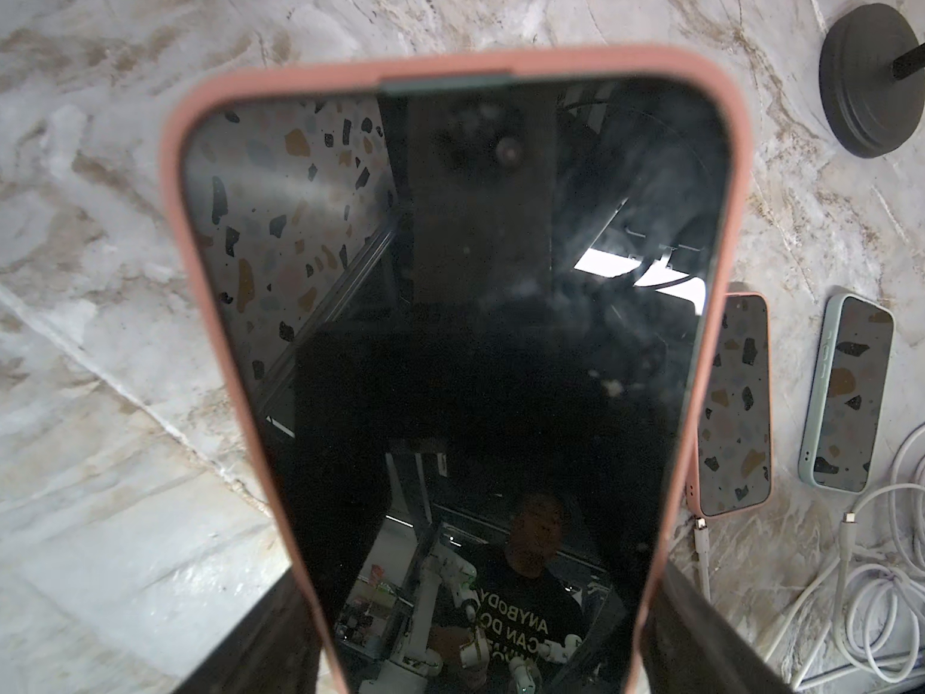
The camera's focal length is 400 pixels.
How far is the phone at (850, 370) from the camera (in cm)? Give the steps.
Physical span ≈ 14.7 cm
Edges: (830, 488), (863, 299)
Span in the image = √((863 - 830)² + (488 - 299)²) = 192 px
Distance from the camera = focal length × physical span / span in the image = 400 × 14.7 / 192 = 30.6 cm
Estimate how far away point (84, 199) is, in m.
0.178
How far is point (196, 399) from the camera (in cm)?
19.3
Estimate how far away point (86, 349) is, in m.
0.179
